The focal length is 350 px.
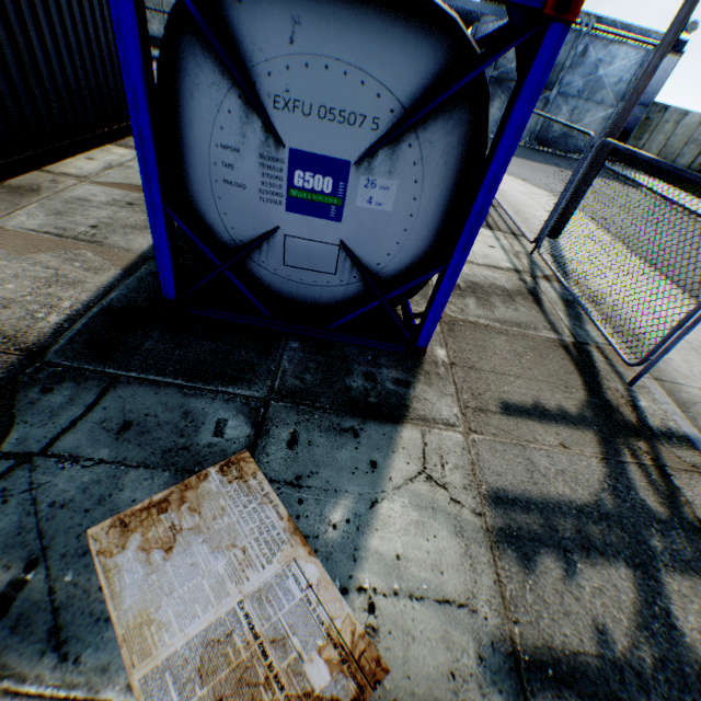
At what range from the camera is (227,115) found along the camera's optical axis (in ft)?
8.89

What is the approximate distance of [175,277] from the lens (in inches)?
144

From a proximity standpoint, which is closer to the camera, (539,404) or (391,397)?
(391,397)

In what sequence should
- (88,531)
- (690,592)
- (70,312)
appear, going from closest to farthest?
(88,531)
(690,592)
(70,312)

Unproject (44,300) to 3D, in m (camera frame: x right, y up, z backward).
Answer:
(-3.12, 0.51, -3.58)

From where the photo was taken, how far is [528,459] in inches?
128

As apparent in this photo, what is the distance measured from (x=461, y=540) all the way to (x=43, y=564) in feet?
8.66

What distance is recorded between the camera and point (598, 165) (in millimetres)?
7305

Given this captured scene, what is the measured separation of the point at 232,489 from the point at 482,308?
166 inches

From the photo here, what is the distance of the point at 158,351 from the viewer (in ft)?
11.0

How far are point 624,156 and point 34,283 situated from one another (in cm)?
3121

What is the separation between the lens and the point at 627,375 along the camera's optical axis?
4625 millimetres

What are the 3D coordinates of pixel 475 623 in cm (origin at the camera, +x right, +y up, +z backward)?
(79, -171, -220)

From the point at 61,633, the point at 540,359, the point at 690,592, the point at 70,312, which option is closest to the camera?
the point at 61,633

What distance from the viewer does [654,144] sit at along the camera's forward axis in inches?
885

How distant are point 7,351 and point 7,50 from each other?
5092 millimetres

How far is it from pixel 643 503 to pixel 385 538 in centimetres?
247

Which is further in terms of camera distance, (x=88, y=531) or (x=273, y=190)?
(x=273, y=190)

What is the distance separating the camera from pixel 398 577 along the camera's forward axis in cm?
231

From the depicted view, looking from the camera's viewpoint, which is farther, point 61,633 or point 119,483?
point 119,483

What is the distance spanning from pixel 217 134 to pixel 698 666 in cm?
504

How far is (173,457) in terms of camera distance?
262cm

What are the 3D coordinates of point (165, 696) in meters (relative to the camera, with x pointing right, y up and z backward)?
(-0.91, -1.70, -1.72)
